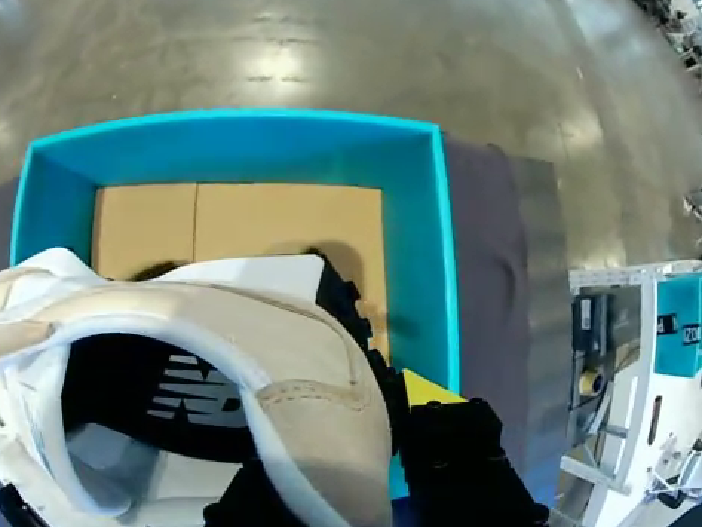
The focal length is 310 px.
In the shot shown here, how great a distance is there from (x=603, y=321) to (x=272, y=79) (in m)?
1.58

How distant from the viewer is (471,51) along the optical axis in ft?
4.59

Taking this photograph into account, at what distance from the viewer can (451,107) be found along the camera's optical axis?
1.32 metres

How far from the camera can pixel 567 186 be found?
147.1 centimetres

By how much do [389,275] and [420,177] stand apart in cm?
12.2

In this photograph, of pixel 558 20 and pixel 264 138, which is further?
pixel 558 20

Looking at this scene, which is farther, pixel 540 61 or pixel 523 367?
pixel 540 61

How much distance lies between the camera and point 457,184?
0.38m

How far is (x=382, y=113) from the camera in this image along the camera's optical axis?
123.6 centimetres

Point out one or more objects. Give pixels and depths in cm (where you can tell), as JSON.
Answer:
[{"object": "shoebox", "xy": [425, 250], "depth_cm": 24.8}, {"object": "sneaker", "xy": [254, 382]}]

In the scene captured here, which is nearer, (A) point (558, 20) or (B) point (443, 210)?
(B) point (443, 210)

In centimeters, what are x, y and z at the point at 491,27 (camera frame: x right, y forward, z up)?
(89.4, 147.3, 156.9)

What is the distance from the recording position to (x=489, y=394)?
36.9 cm

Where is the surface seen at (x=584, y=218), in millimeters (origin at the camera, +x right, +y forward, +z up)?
(1393, 1487, 265)

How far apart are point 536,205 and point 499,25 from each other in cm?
200.0

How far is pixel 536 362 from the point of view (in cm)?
39.3

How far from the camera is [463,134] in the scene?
4.345 ft

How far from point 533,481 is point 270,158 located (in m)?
0.63
